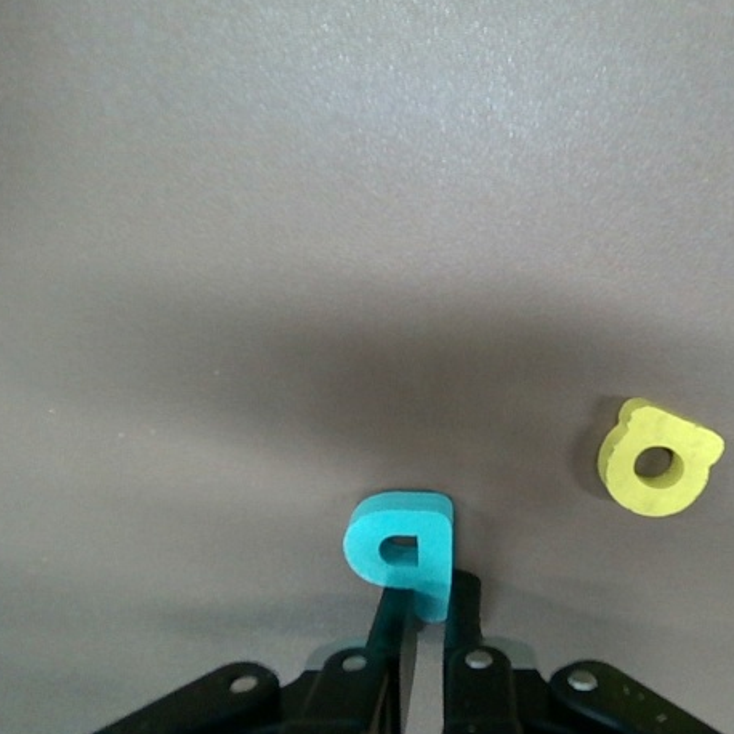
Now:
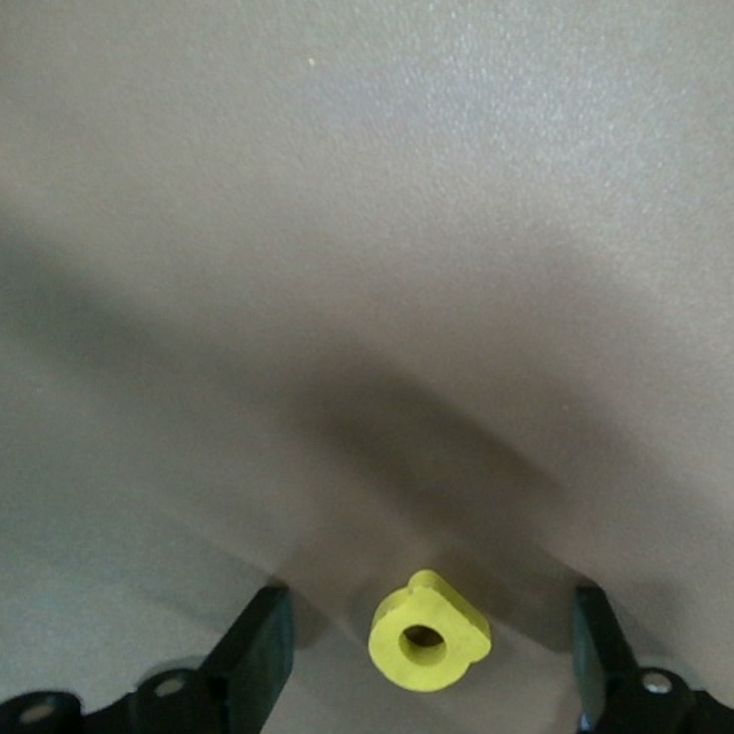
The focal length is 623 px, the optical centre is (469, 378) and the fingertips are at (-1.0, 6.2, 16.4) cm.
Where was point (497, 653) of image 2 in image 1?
[728, 452]
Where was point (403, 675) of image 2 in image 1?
[650, 504]
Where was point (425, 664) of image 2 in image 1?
[667, 485]
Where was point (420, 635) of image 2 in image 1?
[648, 464]
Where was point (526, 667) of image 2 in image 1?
out of view
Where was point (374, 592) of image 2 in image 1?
[590, 439]
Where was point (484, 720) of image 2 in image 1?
out of view
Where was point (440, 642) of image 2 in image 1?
[672, 460]
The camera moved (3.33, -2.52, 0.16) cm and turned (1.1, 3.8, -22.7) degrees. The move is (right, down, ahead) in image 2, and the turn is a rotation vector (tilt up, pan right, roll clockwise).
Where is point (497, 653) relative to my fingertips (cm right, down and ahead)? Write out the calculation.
Same point in image 1: (728, 452)
Lens distortion: small
Without the rotation = (728, 452) rotated by (-1.1, -3.8, 22.7) degrees = (633, 547)
Disparity in x = 633 - 497 = 136 px
Pixels from centre = 633 - 469 = 164 px
Depth = (focal length · move right - pixels from centre · move ahead) / disparity = (623 · 3.33 - 164 · 0.16) / 136 = (2074.59 - 26.24) / 136 = 2048.35 / 136 = 15.1 cm
Right of the camera = (x - centre x) · depth / focal length = (497 - 469) · 15.1 / 623 = 0.7 cm
Down from the camera = (y - centre y) · depth / focal length = (653 - 378) · 15.1 / 623 = 6.7 cm
From the fingertips = (right, down, depth) - fingertips = (0.7, 6.7, 15.1) - (-1.0, 6.2, 16.4) = (1.7, 0.5, -1.3) cm
Between the fingers? yes
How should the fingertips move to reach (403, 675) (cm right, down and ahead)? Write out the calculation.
Same point in image 1: (650, 504)
Lens distortion: small
Without the rotation = (650, 504) rotated by (-1.1, -3.8, 22.7) degrees = (544, 566)
Disparity in x = 544 - 403 = 141 px
Pixels from centre = 544 - 469 = 75 px
Depth = (focal length · move right - pixels from centre · move ahead) / disparity = (623 · 3.33 - 75 · 0.16) / 141 = (2074.59 - 12) / 141 = 2062.59 / 141 = 14.6 cm
Right of the camera = (x - centre x) · depth / focal length = (403 - 469) · 14.6 / 623 = -1.5 cm
Down from the camera = (y - centre y) · depth / focal length = (675 - 378) · 14.6 / 623 = 7.0 cm
From the fingertips = (right, down, depth) - fingertips = (-1.5, 7.0, 14.6) - (-1.0, 6.2, 16.4) = (-0.5, 0.8, -1.8) cm
Between the fingers? yes
